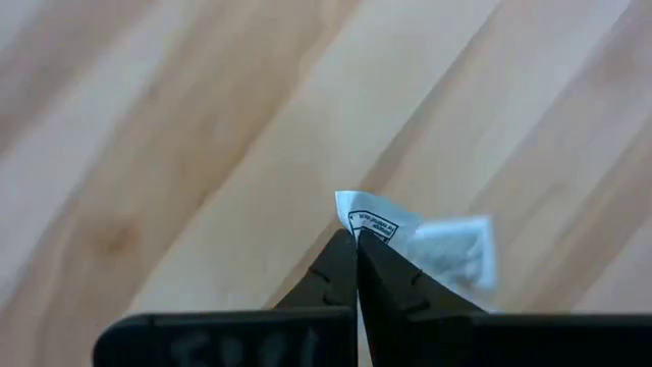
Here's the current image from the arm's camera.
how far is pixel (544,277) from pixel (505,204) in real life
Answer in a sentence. It's about 5.0 centimetres.
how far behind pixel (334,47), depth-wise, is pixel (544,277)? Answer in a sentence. That's about 2.6 centimetres.
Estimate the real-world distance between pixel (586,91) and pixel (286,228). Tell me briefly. ~16.0 centimetres
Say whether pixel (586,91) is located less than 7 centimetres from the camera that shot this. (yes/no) no
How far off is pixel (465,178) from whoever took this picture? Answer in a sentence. It's 15.4 centimetres away.
